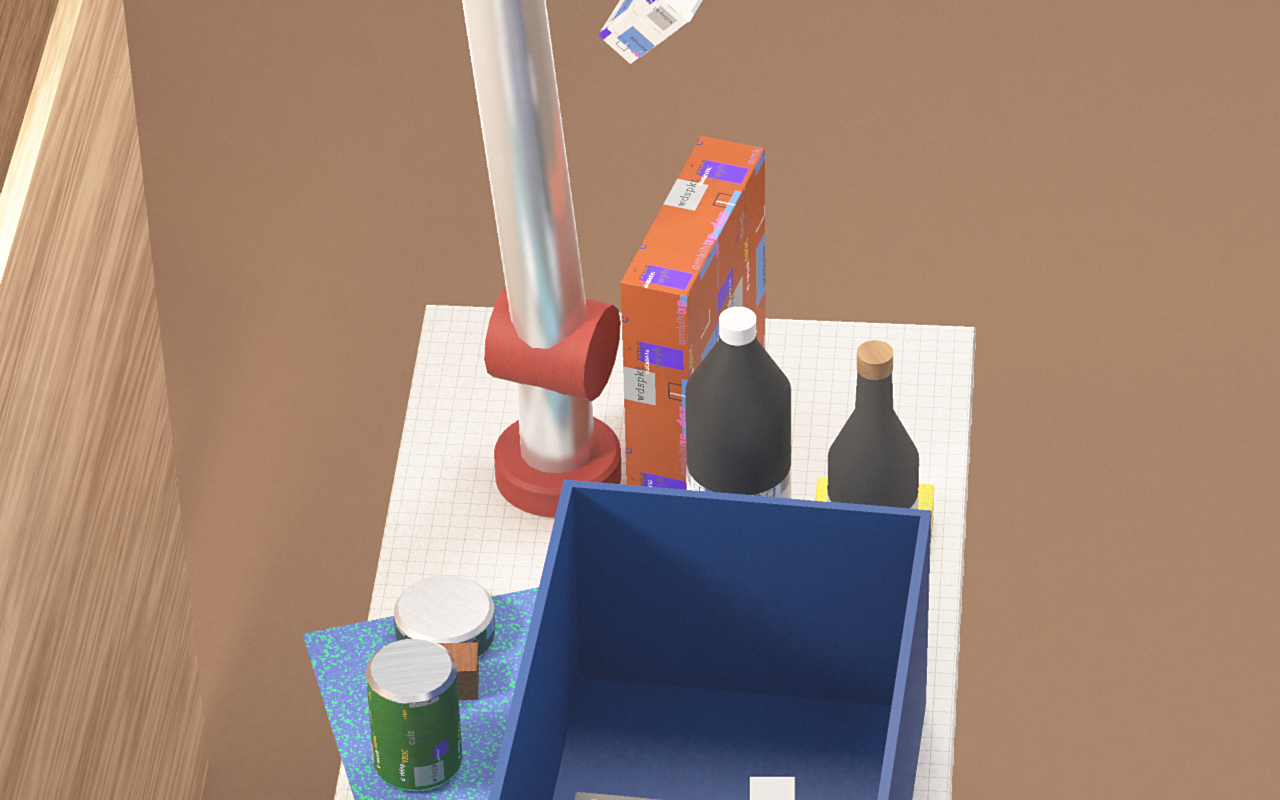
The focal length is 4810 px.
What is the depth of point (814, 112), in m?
5.664
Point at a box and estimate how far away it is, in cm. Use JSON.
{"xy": [688, 298], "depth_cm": 400.0}
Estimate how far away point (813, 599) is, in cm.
395.3
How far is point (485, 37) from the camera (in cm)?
381.7
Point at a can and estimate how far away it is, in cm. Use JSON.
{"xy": [446, 612], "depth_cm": 406.9}
